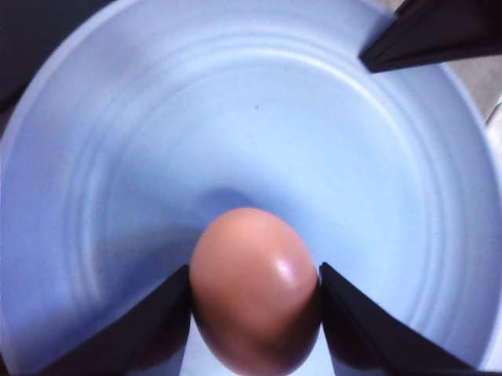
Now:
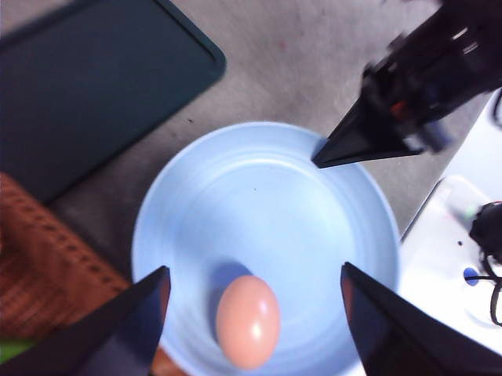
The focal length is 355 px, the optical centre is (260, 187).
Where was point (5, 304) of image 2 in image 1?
out of view
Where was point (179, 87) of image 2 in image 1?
out of view
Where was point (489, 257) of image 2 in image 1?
out of view
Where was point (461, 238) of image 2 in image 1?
out of view
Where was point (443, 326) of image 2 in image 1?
on the gripper
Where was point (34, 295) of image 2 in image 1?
out of view
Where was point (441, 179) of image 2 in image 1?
[497, 103]
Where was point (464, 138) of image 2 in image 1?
out of view
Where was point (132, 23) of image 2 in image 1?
out of view
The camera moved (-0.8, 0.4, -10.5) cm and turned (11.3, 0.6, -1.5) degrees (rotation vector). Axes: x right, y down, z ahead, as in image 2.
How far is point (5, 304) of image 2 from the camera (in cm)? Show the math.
In image 1: out of view, so can't triangulate
Estimated depth ≈ 27.5 cm
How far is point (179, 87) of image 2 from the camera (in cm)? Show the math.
In image 1: out of view, so can't triangulate
Estimated depth ≈ 38.8 cm
